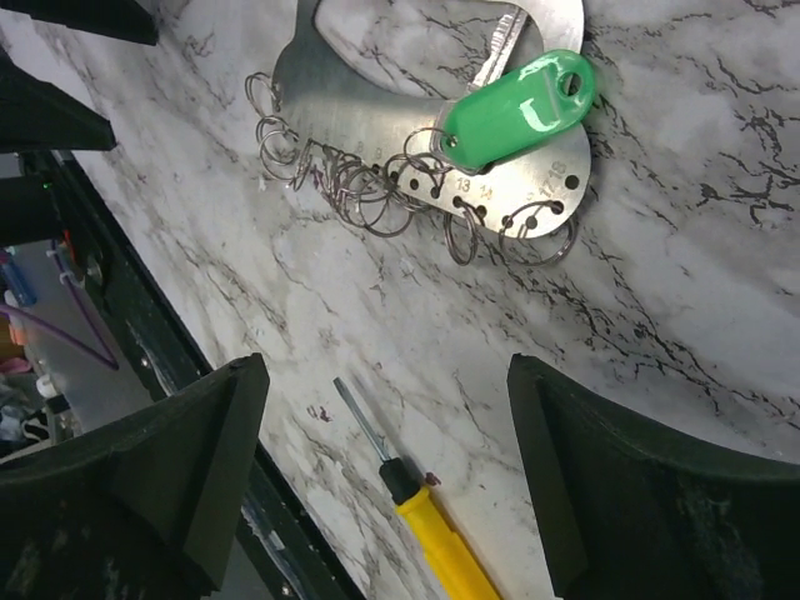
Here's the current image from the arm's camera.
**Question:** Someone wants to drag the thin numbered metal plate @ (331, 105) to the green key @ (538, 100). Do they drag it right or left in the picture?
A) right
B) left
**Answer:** A

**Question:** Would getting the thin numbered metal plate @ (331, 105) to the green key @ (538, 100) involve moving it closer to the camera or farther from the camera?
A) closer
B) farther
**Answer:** A

